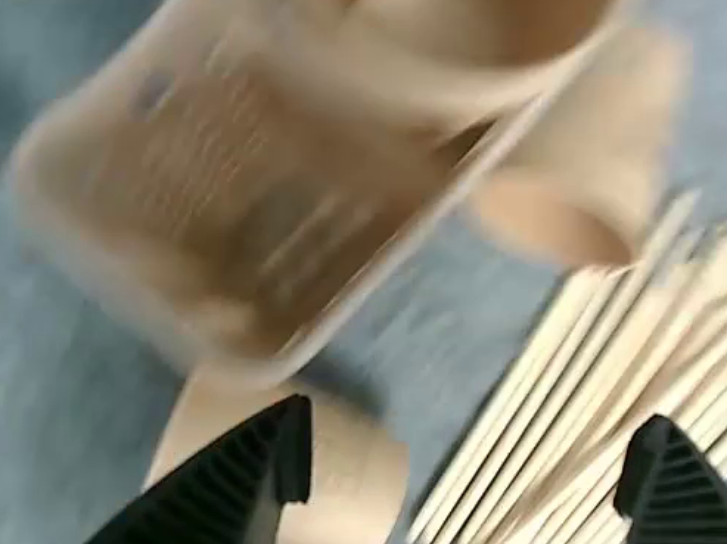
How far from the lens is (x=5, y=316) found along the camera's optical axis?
28.1 centimetres

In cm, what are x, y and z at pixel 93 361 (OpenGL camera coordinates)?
(-11.5, -3.8, -28.3)

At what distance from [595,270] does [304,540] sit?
173 millimetres

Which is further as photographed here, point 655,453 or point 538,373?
point 538,373

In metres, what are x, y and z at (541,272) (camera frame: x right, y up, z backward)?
(0.081, 0.000, -0.302)

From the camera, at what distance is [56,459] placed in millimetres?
282

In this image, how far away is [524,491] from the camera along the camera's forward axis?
0.295 m

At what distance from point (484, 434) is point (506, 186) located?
111 millimetres

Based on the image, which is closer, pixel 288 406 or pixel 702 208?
pixel 288 406

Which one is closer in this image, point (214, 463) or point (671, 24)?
point (214, 463)

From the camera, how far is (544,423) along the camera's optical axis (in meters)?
0.299

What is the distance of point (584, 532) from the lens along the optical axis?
0.975 feet

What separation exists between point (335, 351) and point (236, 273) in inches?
2.18

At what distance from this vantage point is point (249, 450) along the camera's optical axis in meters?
0.108

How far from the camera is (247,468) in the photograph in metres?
0.104

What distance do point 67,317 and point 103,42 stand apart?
120mm

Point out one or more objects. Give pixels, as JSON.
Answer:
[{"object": "basket", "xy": [238, 185]}]

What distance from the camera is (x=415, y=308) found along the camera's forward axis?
29.6cm
